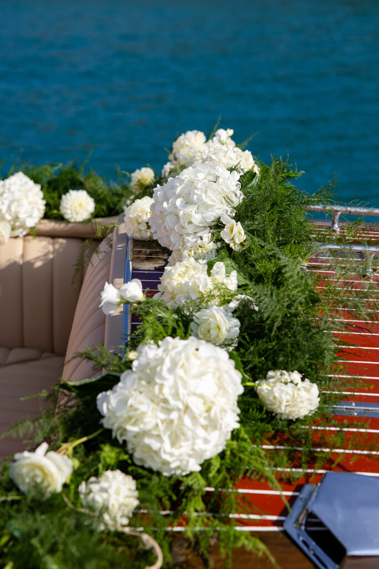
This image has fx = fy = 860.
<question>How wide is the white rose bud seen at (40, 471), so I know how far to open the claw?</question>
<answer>Roughly 7.5 cm.</answer>
